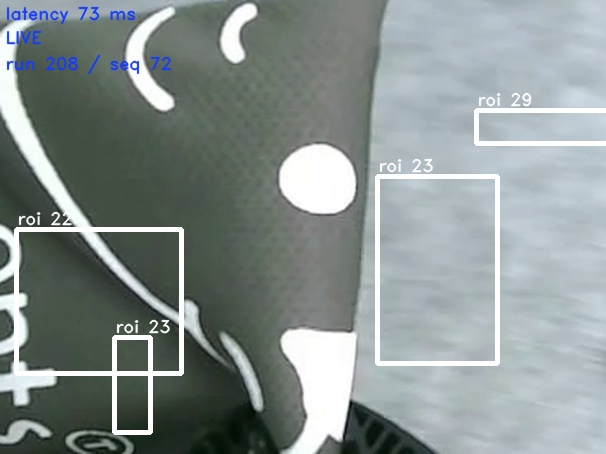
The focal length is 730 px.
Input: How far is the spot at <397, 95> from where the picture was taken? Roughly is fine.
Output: Roughly 7 in.
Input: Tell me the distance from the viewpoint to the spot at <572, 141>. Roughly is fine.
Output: Roughly 7 in.
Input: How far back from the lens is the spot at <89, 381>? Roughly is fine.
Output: Roughly 5 in.
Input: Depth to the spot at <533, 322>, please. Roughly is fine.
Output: Roughly 7 in.
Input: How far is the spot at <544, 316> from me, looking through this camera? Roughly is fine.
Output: Roughly 7 in.
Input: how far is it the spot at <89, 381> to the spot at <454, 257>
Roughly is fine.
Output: Roughly 4 in.
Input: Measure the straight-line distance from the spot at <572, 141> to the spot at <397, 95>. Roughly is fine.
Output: Roughly 2 in.
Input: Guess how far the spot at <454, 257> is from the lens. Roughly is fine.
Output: Roughly 7 in.
